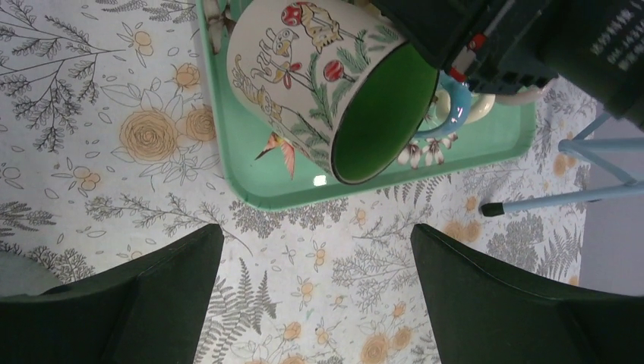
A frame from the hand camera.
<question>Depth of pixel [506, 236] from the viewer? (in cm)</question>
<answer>About 48.8 cm from the camera.</answer>
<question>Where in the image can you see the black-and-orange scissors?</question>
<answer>The camera can't see the black-and-orange scissors from here.</answer>
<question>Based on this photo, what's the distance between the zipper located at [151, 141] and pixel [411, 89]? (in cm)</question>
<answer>I can't find the zipper in this picture.</answer>
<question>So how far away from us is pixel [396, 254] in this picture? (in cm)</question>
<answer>It's 38.1 cm away.</answer>
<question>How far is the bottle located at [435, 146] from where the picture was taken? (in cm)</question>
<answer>I can't answer that: there isn't a bottle in the photo.</answer>
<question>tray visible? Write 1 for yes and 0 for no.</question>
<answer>1</answer>
